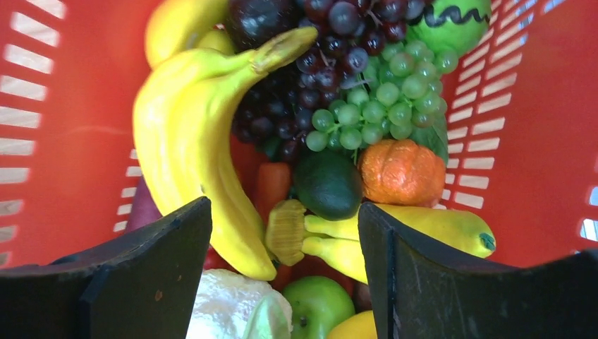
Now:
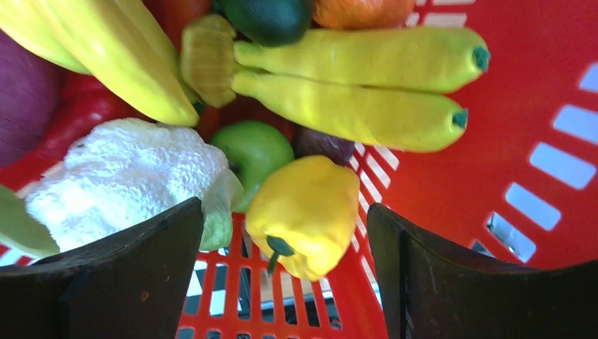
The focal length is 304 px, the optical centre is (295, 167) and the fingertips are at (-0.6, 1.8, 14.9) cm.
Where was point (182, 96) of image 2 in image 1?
[266, 256]
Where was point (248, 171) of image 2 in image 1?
[314, 324]
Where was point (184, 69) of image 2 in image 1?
[268, 238]
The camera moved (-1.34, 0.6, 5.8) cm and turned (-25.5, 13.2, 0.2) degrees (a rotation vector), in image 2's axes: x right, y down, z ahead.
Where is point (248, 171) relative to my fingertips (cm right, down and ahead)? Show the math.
Same point in image 1: (314, 324)
Lens distortion: small
Corrected for the turn = (314, 324) rotated by (25.5, -13.2, -0.2) degrees = (244, 177)
Parallax in y = 177 - 171 = 6 px, too small to triangulate
Estimated depth ≈ 22.7 cm
Right of the camera = (x - centre x) × depth / focal length = (248 - 295) × 22.7 / 304 = -3.5 cm
Down from the camera = (y - centre y) × depth / focal length = (171 - 167) × 22.7 / 304 = 0.3 cm
Offset = (right, down, depth) - fingertips = (-3.5, 0.3, 22.7) - (-0.6, 1.8, 14.9) = (-2.9, -1.5, 7.8) cm
Between the fingers? no
